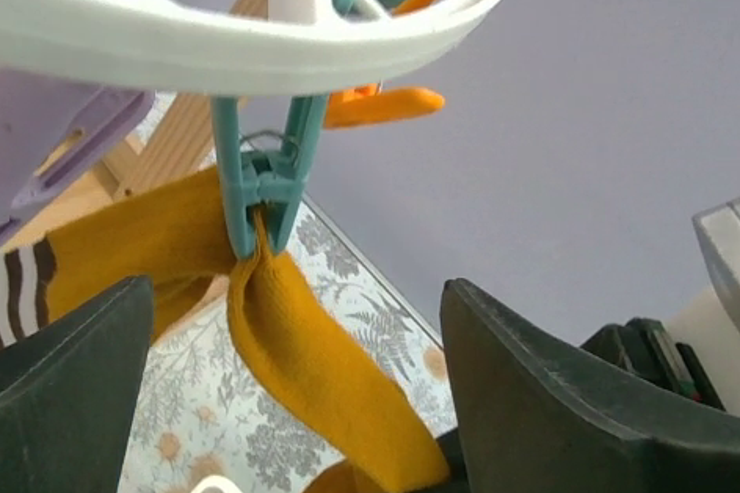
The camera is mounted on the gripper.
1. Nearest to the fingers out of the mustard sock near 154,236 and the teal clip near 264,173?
teal clip
